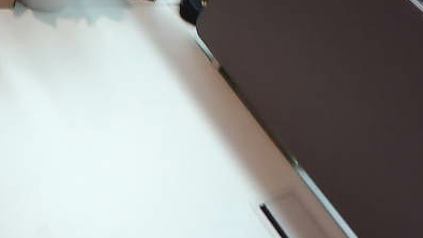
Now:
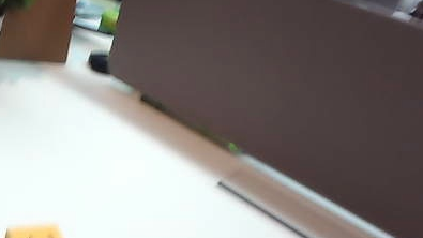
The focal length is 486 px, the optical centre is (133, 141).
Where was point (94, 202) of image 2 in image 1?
[127, 207]
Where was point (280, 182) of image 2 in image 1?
[329, 217]
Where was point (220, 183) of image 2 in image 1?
[263, 207]
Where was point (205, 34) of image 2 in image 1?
[309, 36]
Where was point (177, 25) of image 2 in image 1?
[283, 12]
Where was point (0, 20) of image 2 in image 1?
out of view
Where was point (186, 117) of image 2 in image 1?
[259, 111]
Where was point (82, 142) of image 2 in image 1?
[140, 121]
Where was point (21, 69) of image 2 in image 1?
[106, 2]
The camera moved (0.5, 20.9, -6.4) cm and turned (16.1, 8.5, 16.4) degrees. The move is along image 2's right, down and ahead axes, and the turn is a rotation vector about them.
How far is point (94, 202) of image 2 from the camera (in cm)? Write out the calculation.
Match in image 1: (127, 207)
Lens distortion: small
Corrected for the turn = (127, 207) rotated by (-16.1, -8.5, -16.4) degrees = (93, 365)
Disparity in y = 365 - 202 = 163 px
Pixels from centre = 365 - 141 = 224 px
Depth = (focal length · move down - pixels from centre · move ahead) / disparity = (486 · 20.9 - 224 · (-6.4)) / 163 = (10157.4 - (-1433.6)) / 163 = 11591 / 163 = 71.1 cm
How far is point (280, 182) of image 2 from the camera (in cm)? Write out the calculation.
Match in image 1: (329, 217)
Lens distortion: small
Corrected for the turn = (329, 217) rotated by (-16.1, -8.5, -16.4) degrees = (293, 306)
Disparity in y = 306 - 182 = 124 px
Pixels from centre = 306 - 141 = 165 px
Depth = (focal length · move down - pixels from centre · move ahead) / disparity = (486 · 20.9 - 165 · (-6.4)) / 124 = (10157.4 - (-1056)) / 124 = 11213.4 / 124 = 90.4 cm
